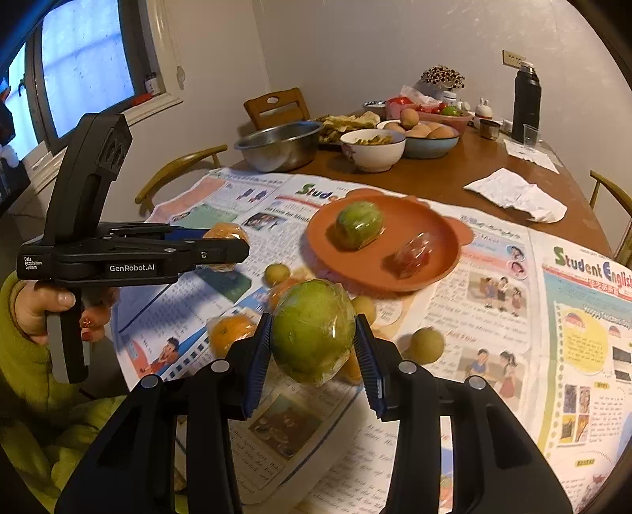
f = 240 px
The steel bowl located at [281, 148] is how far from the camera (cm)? 39.2
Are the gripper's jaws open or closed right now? Partly open, around an object
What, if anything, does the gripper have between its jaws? It has a round green fruit wrapped in clear plastic between its jaws.
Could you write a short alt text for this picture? A black gripper works over a newspaper-covered wooden table with fruit, bowls and an orange plate, while a hand holds another gripper device at the left.
